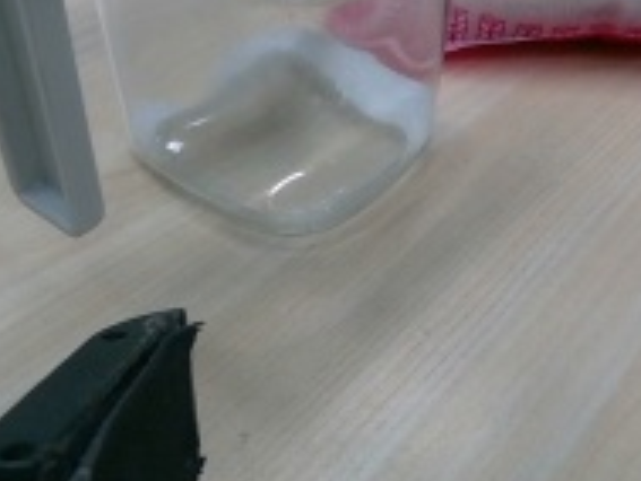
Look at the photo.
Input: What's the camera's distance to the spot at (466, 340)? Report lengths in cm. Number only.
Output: 16.7
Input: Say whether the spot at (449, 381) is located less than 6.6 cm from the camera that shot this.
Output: No
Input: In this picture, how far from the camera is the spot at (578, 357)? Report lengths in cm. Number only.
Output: 16.3
